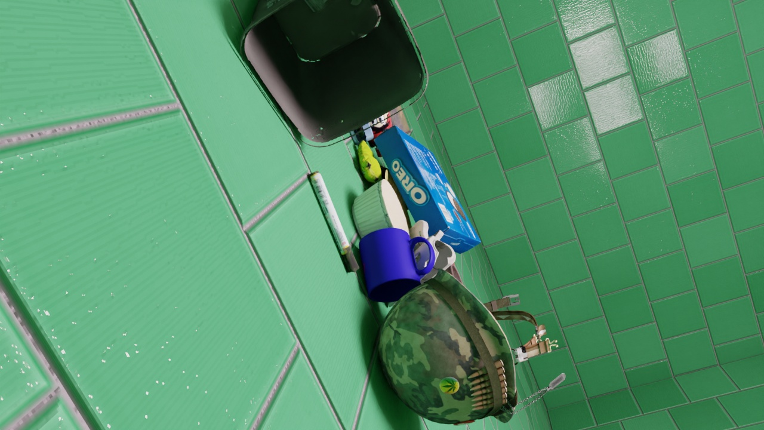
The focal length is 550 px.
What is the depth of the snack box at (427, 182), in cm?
108.5
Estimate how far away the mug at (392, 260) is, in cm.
80.8
